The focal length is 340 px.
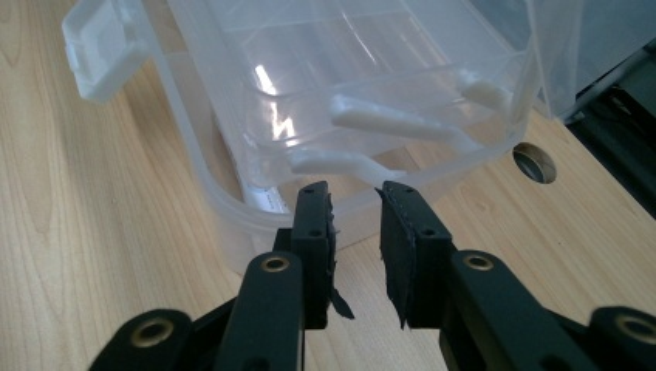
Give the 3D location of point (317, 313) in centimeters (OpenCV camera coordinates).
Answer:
(-0.2, 2.9, 7.7)

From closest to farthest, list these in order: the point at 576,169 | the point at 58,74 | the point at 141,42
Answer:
the point at 141,42, the point at 58,74, the point at 576,169

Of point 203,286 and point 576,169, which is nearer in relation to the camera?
point 203,286

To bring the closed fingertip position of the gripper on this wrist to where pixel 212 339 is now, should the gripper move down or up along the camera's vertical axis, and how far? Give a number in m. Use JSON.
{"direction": "down", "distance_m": 0.022}

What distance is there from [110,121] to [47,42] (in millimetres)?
94

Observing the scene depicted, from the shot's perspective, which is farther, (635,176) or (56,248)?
(635,176)

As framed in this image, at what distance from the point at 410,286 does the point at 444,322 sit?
10 mm

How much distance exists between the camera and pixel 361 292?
0.225m

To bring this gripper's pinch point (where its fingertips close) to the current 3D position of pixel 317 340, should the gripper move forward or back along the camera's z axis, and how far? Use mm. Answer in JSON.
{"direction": "forward", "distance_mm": 92}

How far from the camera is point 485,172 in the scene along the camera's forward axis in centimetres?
30.9

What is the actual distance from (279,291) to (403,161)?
24.2 centimetres

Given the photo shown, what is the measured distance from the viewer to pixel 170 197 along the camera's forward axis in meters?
0.225

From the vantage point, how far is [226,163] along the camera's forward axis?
0.248 meters

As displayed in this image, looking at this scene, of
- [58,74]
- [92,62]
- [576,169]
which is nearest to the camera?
[92,62]

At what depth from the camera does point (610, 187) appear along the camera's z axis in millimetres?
343

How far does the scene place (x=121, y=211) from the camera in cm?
21.3

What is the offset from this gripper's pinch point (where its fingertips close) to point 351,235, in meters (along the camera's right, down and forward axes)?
(0.008, 0.028, 0.120)

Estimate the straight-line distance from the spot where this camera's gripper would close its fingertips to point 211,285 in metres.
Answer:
0.134

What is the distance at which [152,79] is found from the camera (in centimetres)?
26.9

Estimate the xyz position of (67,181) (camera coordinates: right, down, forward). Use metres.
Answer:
(-0.166, -0.003, 0.214)

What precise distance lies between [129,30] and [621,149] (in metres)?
1.941

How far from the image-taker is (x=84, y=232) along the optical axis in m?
0.201

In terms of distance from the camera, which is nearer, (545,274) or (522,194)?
(545,274)

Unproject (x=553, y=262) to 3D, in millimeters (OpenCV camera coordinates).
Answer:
(187, 63, 277)

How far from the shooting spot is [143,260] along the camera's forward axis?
0.202 metres

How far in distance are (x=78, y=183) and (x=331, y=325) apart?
0.186 metres

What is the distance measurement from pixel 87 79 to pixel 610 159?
1848 mm
